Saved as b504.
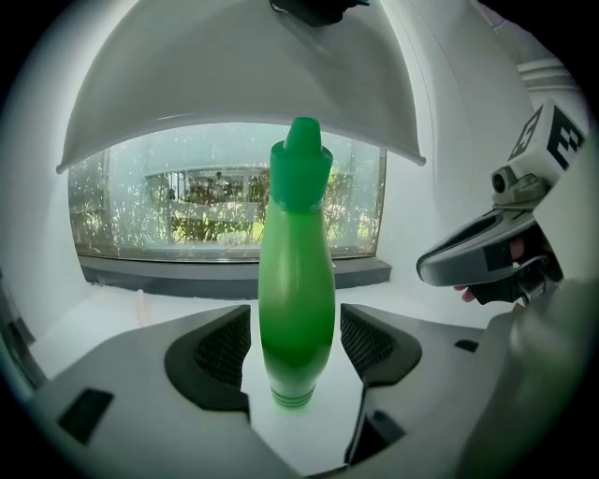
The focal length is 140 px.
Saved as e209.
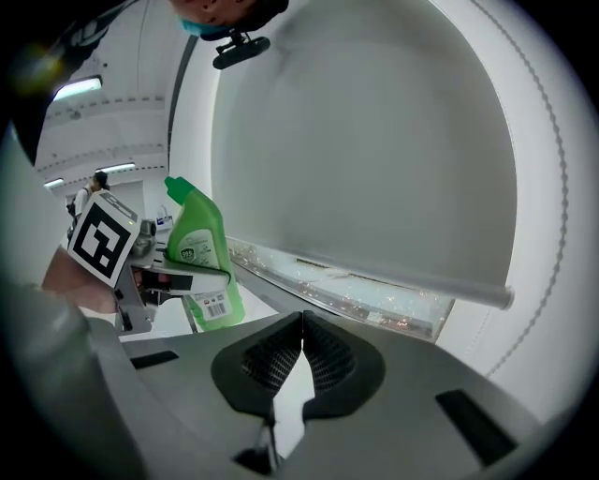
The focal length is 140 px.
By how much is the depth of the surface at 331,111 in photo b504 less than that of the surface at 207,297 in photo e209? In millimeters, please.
40mm
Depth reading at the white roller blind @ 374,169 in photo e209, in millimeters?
128mm
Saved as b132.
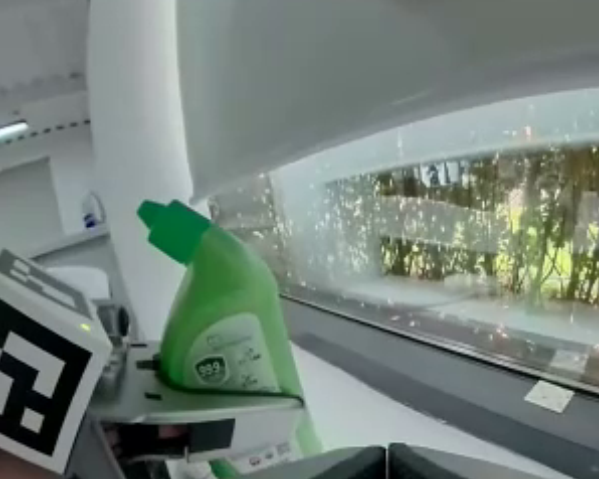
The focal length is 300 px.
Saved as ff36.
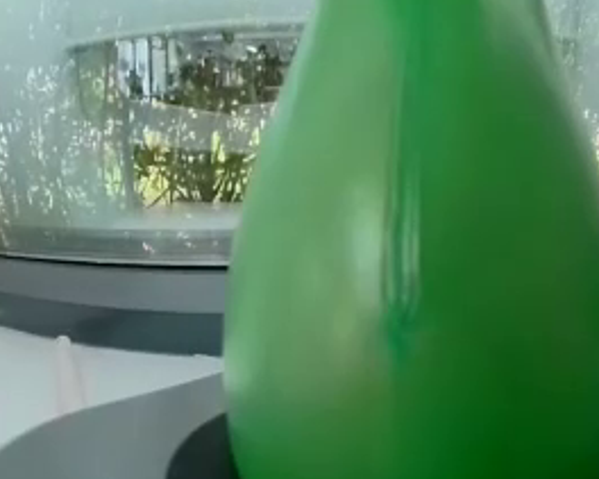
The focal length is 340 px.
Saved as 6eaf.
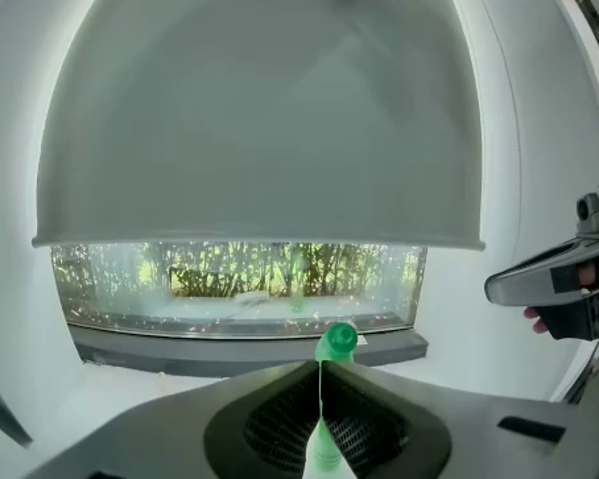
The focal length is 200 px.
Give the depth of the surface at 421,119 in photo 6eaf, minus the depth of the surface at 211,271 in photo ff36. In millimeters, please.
-135mm
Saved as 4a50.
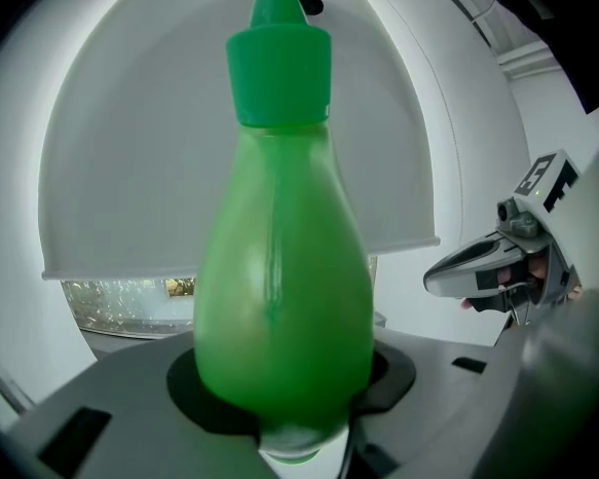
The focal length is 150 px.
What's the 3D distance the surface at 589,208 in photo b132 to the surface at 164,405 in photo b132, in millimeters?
406mm
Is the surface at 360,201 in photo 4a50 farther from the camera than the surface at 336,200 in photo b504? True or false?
false
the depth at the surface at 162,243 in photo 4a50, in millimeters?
153mm
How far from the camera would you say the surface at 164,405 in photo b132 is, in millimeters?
137mm
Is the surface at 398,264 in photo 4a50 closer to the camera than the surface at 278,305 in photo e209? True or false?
true
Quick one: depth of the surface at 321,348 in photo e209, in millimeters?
78mm
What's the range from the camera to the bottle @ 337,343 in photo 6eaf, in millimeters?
159mm
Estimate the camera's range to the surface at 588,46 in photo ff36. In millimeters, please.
240mm
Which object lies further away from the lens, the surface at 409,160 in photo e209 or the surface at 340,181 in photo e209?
the surface at 340,181 in photo e209
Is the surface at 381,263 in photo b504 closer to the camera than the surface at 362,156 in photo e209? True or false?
false
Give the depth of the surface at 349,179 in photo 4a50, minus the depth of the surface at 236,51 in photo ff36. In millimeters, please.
-194mm
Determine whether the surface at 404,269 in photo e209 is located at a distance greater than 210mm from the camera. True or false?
false
